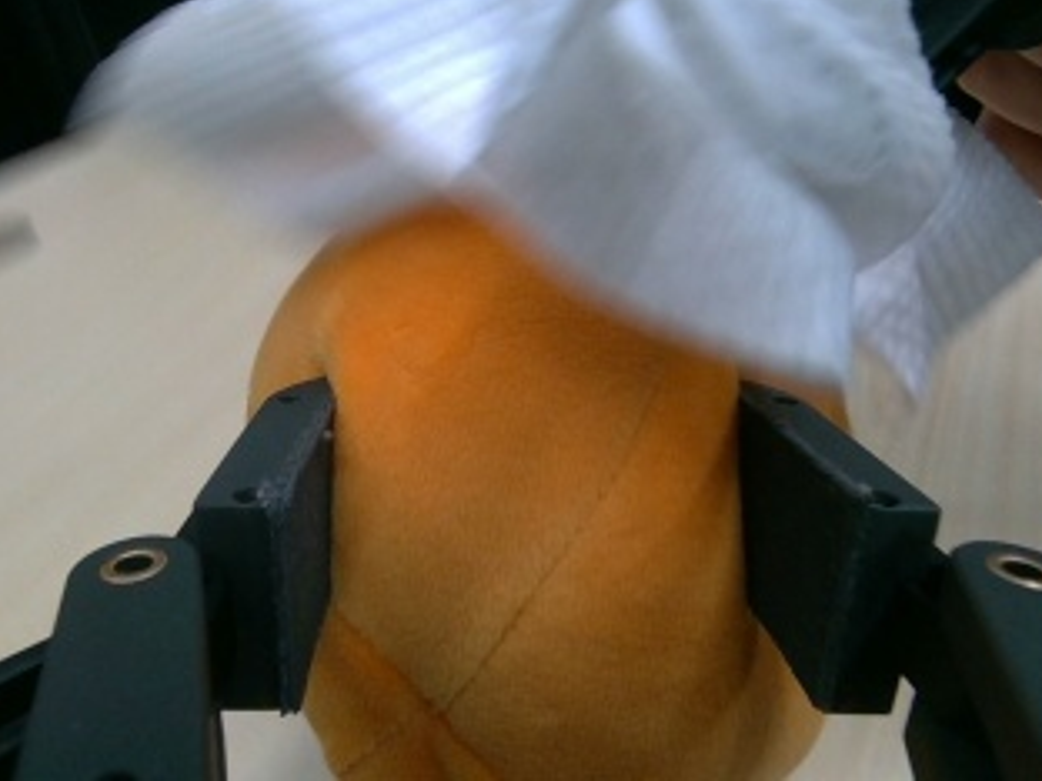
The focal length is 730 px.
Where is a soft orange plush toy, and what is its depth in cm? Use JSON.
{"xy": [546, 649], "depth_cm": 7.8}
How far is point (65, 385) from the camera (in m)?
0.294
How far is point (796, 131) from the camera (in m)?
0.089
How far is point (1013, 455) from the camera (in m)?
0.228
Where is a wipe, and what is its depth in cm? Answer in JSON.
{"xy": [716, 145], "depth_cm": 8.9}
